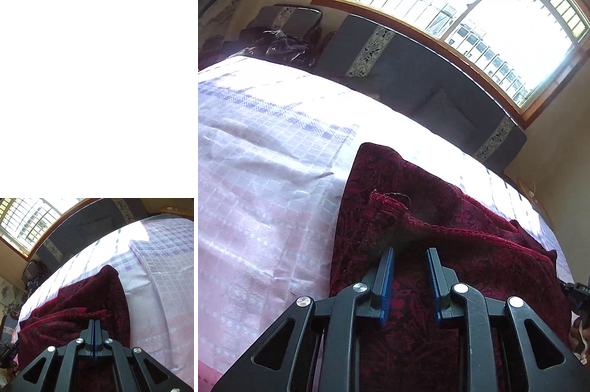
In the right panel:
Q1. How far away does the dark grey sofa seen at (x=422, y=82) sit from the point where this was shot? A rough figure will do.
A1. About 955 mm.

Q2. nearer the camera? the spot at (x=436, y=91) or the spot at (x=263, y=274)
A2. The spot at (x=263, y=274).

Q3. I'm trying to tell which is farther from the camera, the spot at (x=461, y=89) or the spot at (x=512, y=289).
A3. The spot at (x=461, y=89).

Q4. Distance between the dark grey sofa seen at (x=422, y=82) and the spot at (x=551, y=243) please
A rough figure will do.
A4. About 1060 mm.

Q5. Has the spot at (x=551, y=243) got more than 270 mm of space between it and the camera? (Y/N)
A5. Y.

